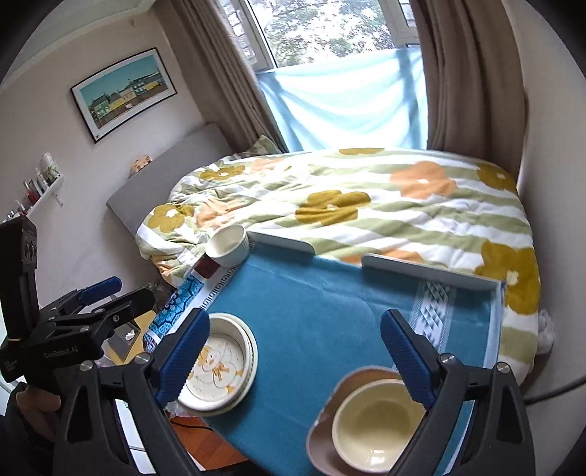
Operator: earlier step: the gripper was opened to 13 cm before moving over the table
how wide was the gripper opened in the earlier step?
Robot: 13 cm
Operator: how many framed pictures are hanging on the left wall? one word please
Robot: one
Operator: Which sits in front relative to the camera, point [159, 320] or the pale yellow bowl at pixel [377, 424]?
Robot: The pale yellow bowl at pixel [377, 424], it seems.
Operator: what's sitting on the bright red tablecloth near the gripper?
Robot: the tablecloth is actually blue, not red, and it has some bowls on it.
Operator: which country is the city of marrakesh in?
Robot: morocco
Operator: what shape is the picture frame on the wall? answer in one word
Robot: rectangular
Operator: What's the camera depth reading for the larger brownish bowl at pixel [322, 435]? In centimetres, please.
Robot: 17.7 centimetres or so.
